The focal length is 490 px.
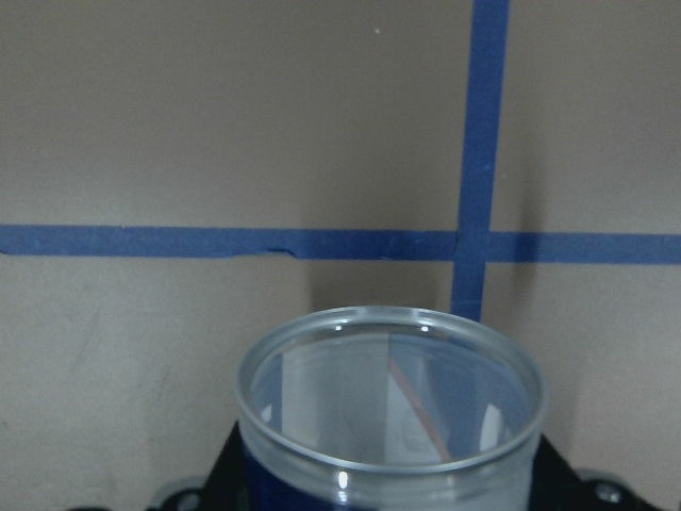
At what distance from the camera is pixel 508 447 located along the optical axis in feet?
0.453

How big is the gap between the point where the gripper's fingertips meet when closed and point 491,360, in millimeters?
44

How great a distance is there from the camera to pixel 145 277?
0.522ft

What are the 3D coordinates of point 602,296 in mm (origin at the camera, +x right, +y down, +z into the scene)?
(85, 13, 160)

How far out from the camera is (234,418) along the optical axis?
0.173 metres

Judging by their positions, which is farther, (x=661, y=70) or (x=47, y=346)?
(x=47, y=346)

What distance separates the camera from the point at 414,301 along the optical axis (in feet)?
0.529

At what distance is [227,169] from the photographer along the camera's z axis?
0.149 metres

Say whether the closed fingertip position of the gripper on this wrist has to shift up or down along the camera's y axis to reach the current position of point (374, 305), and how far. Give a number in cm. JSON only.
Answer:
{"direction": "up", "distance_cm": 4.2}

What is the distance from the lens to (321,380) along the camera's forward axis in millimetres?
154

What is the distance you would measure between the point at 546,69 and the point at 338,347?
10.3 cm

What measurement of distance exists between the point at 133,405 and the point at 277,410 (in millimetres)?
59

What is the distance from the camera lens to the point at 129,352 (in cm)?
16.6

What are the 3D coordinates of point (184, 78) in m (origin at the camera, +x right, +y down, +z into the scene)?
(-0.045, -0.052, 0.142)

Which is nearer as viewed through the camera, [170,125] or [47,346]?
[170,125]

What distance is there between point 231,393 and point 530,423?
0.318 ft

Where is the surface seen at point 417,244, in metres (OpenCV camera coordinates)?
(0.024, -0.004, 0.156)

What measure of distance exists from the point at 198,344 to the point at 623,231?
0.464 feet

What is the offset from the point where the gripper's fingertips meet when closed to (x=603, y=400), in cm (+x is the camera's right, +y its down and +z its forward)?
(7.9, -0.8, 1.1)

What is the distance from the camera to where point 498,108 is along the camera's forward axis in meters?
0.144

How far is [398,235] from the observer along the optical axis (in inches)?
6.10

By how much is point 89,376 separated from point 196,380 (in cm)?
3.7

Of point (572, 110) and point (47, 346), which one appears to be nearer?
point (572, 110)

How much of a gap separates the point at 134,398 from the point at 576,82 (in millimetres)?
174

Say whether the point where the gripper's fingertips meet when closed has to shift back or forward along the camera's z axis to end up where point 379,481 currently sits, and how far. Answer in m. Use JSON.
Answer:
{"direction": "back", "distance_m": 0.067}
